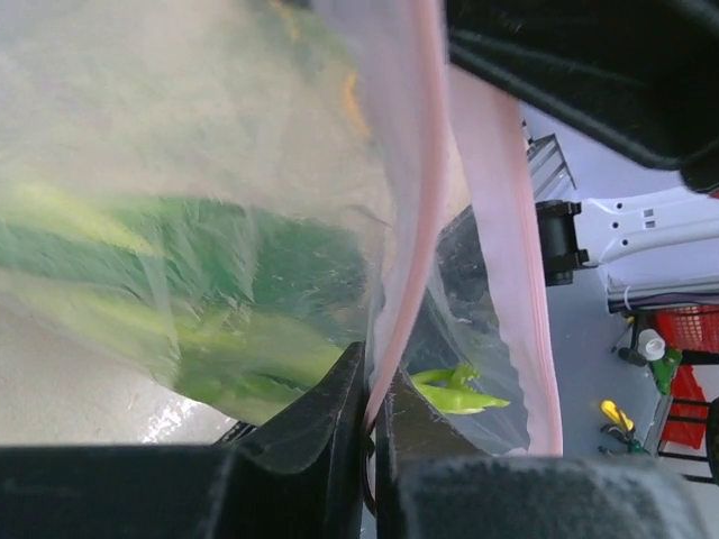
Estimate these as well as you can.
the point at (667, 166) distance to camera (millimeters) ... 80
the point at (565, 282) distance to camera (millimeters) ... 486
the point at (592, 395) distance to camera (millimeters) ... 728
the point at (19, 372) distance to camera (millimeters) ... 309
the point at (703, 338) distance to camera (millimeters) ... 830
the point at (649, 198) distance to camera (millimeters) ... 425
